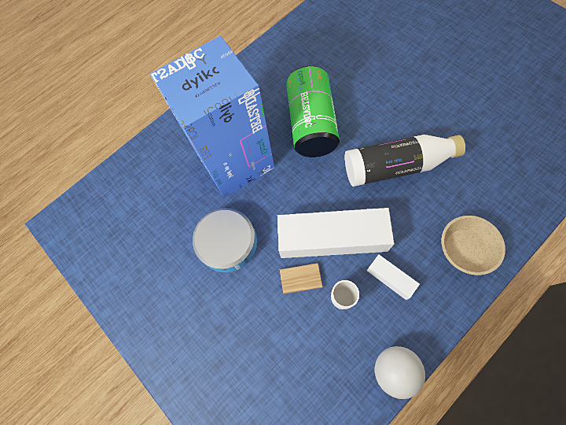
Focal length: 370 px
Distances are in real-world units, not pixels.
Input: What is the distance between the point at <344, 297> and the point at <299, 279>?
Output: 65 mm.
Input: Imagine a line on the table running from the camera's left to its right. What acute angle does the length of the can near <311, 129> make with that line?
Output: 84°.
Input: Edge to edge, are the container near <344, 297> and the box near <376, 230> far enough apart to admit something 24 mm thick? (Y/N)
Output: Y.
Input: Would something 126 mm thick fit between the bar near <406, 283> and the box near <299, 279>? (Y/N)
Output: N.
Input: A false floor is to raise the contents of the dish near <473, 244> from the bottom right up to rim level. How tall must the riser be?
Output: 21 mm.
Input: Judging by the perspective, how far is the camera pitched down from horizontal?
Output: 70°.
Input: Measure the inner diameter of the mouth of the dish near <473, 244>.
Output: 73 mm.
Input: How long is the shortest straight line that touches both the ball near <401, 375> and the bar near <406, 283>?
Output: 61 mm.
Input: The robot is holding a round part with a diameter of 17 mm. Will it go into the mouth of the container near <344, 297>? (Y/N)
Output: Y.
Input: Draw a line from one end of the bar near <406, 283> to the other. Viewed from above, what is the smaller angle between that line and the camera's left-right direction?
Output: 39°.
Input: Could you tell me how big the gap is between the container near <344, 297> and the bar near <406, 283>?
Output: 33 mm.
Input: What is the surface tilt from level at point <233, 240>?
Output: 0°.
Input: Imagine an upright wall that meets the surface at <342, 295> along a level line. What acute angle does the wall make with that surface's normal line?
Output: 0°.
